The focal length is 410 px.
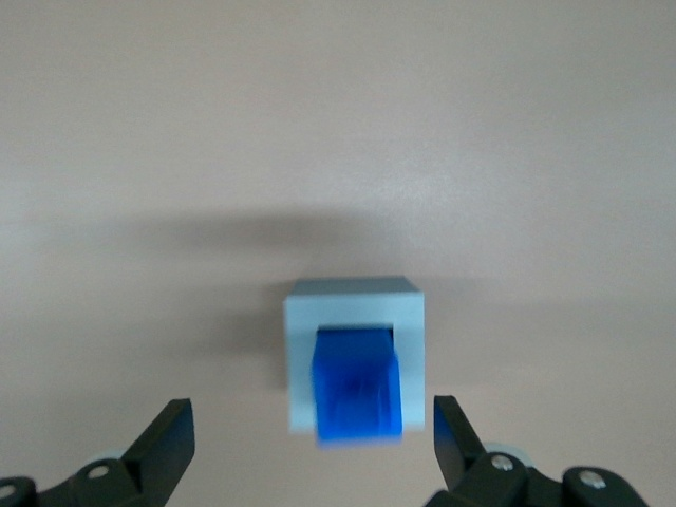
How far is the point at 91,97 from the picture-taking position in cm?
33.3

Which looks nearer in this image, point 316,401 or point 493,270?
point 316,401

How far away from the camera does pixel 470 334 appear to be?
0.36m

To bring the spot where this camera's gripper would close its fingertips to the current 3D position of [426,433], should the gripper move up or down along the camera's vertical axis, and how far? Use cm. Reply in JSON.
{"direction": "down", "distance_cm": 10.7}

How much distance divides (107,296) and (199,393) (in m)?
0.12

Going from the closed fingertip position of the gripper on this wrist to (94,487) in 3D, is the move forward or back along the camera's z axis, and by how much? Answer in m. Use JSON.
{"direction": "back", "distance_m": 0.064}

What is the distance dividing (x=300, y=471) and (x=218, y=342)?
0.14 meters

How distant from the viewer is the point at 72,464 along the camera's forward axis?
359mm

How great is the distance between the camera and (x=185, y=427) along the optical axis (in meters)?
0.13

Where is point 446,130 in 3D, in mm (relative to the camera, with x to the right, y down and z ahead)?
(87, -104, 340)

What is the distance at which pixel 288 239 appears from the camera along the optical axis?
34.6 cm

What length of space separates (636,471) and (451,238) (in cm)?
27.5

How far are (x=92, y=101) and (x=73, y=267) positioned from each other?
0.460 ft

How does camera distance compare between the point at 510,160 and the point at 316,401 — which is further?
the point at 510,160

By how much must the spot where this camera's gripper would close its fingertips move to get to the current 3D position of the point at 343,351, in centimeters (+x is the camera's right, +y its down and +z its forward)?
(1.0, 0.4, 8.3)

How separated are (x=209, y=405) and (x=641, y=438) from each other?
39.0 cm

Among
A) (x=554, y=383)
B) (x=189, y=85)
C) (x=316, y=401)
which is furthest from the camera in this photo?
(x=554, y=383)

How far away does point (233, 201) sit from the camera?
34.3cm

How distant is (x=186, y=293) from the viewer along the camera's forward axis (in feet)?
1.14

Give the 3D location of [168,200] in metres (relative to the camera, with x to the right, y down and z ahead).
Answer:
(-0.147, -0.046, 0.342)

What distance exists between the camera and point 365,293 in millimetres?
276

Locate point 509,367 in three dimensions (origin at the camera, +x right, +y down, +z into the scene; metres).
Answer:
(0.148, 0.100, 0.359)

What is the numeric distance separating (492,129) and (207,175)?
9.55 inches

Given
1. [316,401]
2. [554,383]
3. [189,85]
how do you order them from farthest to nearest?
[554,383] → [189,85] → [316,401]

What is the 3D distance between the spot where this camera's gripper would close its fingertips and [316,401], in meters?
0.07

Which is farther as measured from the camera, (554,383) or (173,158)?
(554,383)

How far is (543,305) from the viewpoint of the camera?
35.5cm
